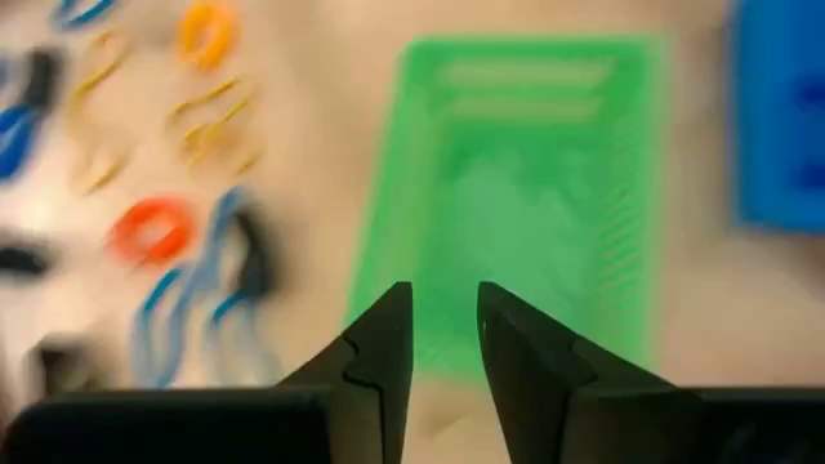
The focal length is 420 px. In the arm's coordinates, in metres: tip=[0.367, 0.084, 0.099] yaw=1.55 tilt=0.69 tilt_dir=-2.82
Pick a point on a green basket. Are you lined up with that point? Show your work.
Green basket: at (513, 205)
Spot straight below the gripper: (491, 328)
Error right in the image ≈ 0.016 m
Error up in the image ≈ 0.065 m
Image right, in the arm's axes = (cos(yaw), sin(yaw)) = (cos(1.55), sin(1.55)) = (0.021, 1.000)
Image up, in the arm's axes = (-sin(yaw), cos(yaw)) = (-1.000, 0.021)
Move = error right * image right + error up * image up = 0.016 * (0.021, 1.000) + 0.065 * (-1.000, 0.021) = (-0.065, 0.017) m
Target = tip + move = (0.367, 0.084) + (-0.065, 0.017) = (0.302, 0.101) m
Length of the move = sqrt((-0.065)^2 + 0.017^2) = 0.067 m
Lined up (within 0.02 m)? 0.067 >= 0.02, so no
